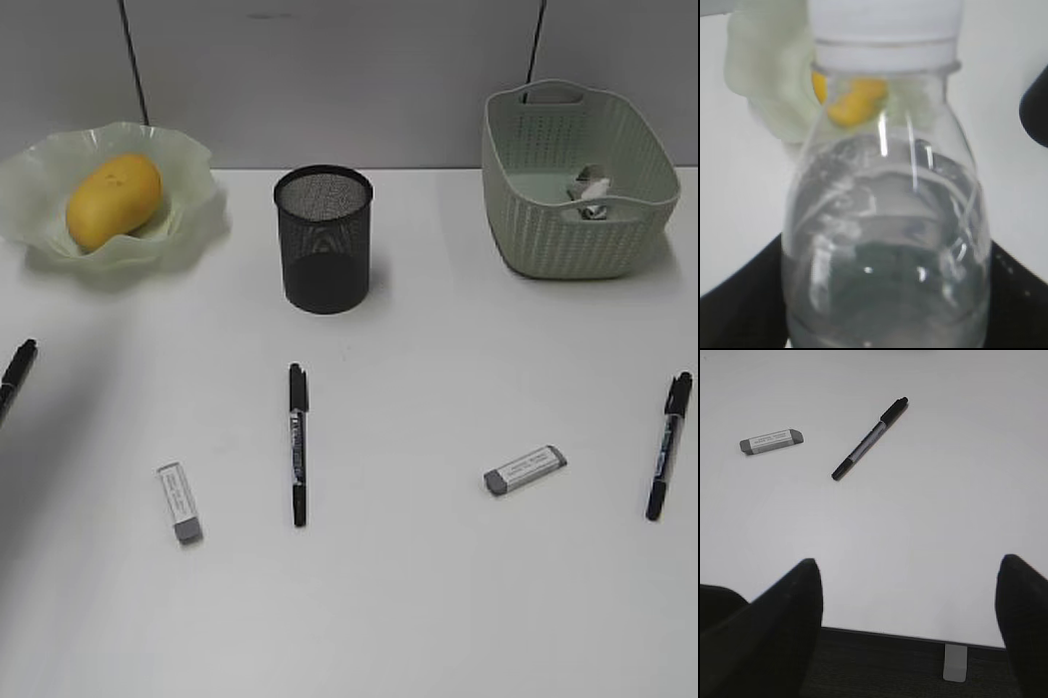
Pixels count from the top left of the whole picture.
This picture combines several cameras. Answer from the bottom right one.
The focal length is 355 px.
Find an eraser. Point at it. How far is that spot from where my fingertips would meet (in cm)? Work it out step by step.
Where the fingertips would meet: pixel (912, 585), depth: about 12.1 cm
Eraser: pixel (770, 441), depth: about 38.8 cm
Forward = object depth - fingertip depth = 38.8 - 12.1 = 26.7 cm
Right of the fingertips: about -15.6 cm
Down from the fingertips: about -10.0 cm
Straight-line distance = sqrt(forward^2 + right^2 + down^2) = sqrt(26.7^2 + (-15.6)^2 + (-10.0)^2) = 32.5 cm
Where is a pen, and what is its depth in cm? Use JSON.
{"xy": [869, 439], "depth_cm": 39.8}
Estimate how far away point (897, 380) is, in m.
0.454
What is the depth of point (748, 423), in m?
0.411
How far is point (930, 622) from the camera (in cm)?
31.8
